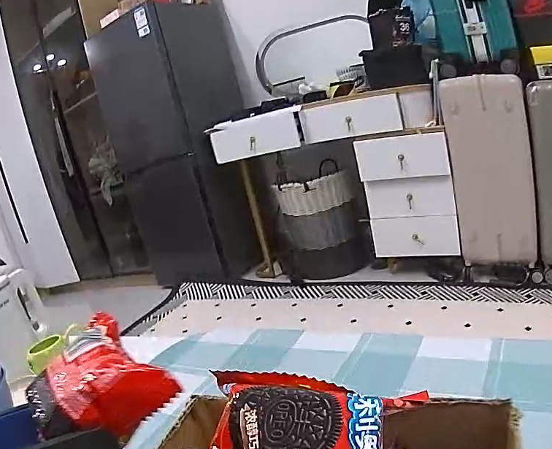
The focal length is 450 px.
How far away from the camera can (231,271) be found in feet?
7.502

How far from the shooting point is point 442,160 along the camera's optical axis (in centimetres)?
169.3

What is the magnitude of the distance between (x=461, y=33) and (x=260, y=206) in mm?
1297

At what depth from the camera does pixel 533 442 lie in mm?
291

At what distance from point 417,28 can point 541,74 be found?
53.0cm

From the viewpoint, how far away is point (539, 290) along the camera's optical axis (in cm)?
153.5

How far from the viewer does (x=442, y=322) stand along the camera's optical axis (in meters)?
1.483

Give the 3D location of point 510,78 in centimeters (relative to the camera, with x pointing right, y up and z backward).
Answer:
(83.0, 59.4, -144.8)

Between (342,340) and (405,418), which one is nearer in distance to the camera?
(405,418)

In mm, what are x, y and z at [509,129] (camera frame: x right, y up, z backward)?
(846, 406, -1510)

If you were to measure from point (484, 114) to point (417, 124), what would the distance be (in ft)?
0.912

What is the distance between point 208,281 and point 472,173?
1410 millimetres

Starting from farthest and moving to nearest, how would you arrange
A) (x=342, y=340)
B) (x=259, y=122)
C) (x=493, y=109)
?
(x=259, y=122) → (x=493, y=109) → (x=342, y=340)

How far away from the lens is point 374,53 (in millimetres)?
1757

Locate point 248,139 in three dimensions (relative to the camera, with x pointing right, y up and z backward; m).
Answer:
(-0.122, 0.394, -2.031)

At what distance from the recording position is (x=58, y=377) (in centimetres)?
14.7

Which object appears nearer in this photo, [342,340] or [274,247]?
[342,340]

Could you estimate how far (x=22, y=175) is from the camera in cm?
291.7

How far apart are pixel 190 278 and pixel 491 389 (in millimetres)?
2138

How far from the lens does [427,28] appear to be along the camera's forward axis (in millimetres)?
1738

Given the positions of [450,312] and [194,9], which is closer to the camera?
[450,312]

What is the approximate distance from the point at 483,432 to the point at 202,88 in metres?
2.183

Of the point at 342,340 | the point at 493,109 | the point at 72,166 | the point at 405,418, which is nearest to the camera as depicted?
the point at 405,418
